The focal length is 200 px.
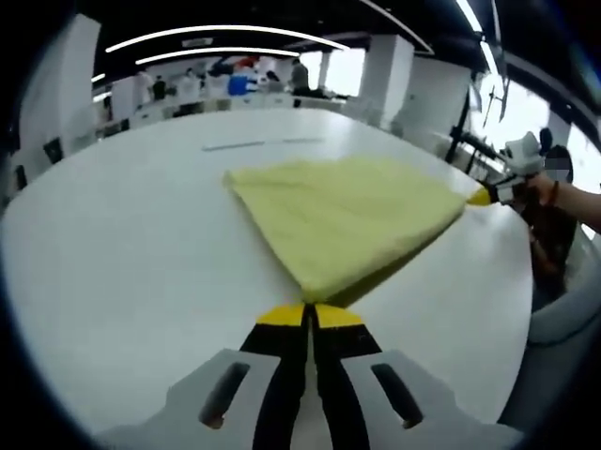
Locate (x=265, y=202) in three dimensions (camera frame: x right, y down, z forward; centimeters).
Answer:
(-4.7, -2.0, 21.4)

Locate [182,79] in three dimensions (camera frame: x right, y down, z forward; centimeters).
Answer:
(-374.4, -420.8, 391.9)

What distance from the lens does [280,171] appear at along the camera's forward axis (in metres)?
0.286

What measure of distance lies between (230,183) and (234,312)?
0.595 ft

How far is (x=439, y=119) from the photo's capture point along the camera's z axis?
11.327 ft

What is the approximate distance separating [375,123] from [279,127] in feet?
11.321

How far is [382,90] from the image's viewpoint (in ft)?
11.065

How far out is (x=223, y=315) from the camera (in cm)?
11.6

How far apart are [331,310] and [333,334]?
23 mm

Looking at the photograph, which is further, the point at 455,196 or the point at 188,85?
the point at 188,85

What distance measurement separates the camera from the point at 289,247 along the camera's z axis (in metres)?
0.160

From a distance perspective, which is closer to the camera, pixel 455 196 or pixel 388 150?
pixel 455 196

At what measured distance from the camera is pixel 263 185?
0.246m

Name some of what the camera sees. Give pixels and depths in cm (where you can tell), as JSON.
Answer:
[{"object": "white table", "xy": [113, 281]}, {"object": "yellow garment", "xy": [347, 220], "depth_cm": 20.3}]

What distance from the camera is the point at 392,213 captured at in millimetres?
231

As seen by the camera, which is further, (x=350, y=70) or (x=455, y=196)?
(x=350, y=70)

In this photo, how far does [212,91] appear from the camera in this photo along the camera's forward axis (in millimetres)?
1711

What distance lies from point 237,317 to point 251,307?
0.012 metres
